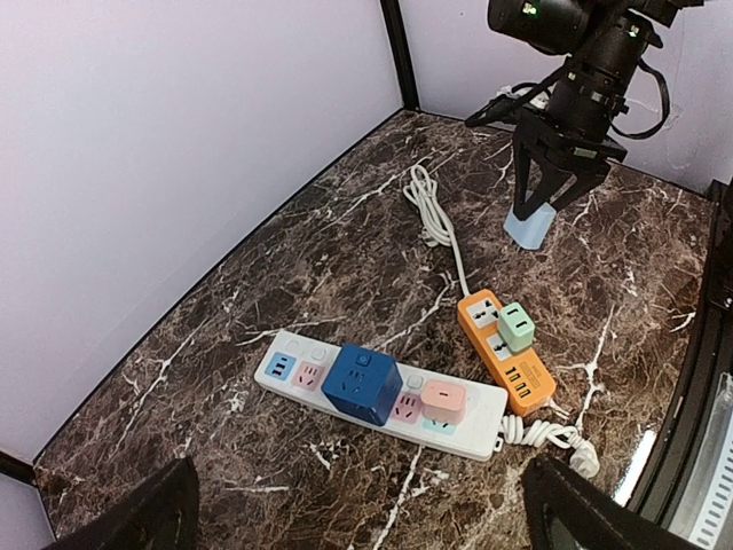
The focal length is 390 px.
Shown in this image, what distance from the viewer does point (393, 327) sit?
1.678 feet

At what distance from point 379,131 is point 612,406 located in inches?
27.92

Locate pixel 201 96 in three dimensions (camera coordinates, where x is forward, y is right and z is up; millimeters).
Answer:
(560, -253, 291)

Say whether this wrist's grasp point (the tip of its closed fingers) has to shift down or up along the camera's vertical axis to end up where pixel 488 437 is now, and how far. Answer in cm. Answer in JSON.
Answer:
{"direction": "down", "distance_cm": 10.9}

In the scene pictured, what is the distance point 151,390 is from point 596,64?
0.677 meters

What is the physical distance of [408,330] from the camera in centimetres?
50.2

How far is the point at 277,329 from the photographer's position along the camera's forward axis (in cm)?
55.6

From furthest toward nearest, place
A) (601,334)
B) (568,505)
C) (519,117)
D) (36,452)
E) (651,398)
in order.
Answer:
(36,452) → (601,334) → (651,398) → (519,117) → (568,505)

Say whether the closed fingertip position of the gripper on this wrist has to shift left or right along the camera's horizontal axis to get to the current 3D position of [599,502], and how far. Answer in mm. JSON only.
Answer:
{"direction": "right", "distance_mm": 48}

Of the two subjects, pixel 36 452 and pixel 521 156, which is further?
pixel 36 452

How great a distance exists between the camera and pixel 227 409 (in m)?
0.491

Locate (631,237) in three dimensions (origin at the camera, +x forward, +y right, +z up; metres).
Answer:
(0.493, 0.415, 0.058)

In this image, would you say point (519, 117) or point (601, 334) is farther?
point (601, 334)

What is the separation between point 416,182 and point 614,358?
400 millimetres

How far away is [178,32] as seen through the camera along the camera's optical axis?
0.482 metres

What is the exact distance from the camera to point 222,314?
603 mm

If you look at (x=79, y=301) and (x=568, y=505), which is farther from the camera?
(x=79, y=301)

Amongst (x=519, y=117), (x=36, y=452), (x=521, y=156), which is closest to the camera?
(x=519, y=117)

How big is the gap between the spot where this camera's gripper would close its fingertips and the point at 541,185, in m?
0.288

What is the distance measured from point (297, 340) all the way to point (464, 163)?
44.9cm

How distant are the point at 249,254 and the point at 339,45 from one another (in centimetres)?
46.4

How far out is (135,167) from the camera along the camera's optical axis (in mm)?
528

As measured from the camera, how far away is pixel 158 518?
0.227 ft

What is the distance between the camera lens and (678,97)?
47.5cm

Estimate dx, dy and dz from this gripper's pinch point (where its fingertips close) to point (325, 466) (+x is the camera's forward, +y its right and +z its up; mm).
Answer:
(320, -38, -163)

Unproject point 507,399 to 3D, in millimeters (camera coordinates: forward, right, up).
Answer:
(394, 165, -134)

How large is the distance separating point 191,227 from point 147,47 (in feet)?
1.034
